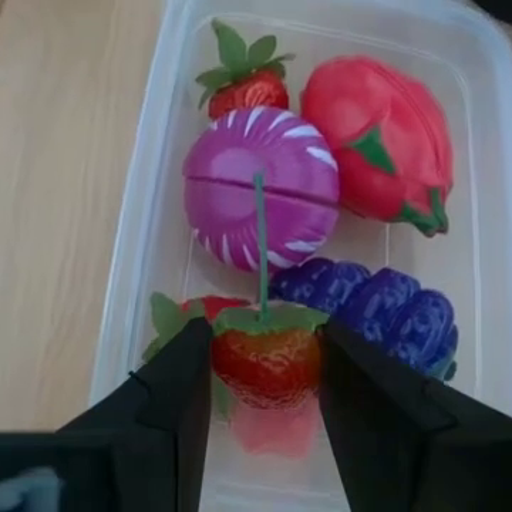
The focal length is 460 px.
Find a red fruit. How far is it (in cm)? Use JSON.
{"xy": [373, 108], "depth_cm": 15.7}
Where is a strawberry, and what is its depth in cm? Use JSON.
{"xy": [242, 84], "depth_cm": 16.6}
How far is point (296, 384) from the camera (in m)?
0.096
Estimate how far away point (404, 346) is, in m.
0.137
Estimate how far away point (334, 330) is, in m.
0.096
